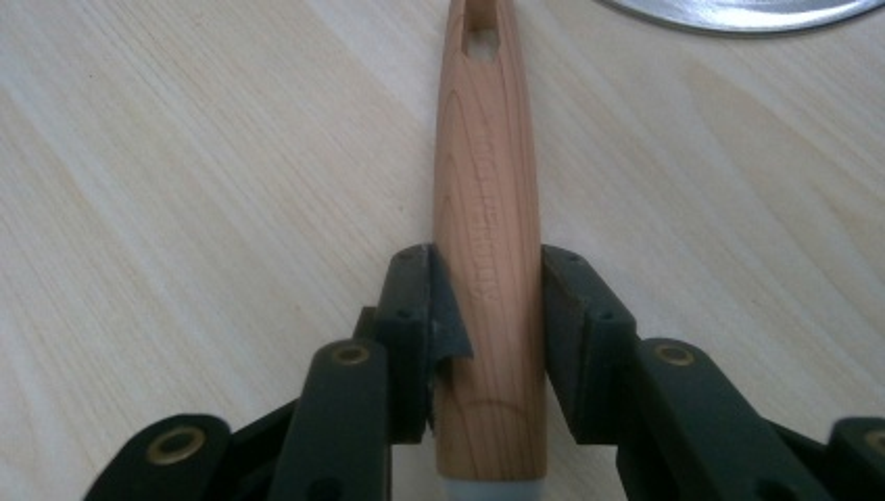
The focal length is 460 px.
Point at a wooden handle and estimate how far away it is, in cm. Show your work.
Pixel: (487, 234)
Endpoints: (435, 241), (539, 238)
Size in the image = sqrt((539 - 435)**2 + (241 - 238)**2) = 104 px
Actual size ~ 2.0 cm
Depth = focal length * actual size / size in the image = 460 * 2.0 / 104 = 8.8 cm
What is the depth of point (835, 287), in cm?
11.2
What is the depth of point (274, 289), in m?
0.119
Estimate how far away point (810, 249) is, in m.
0.113
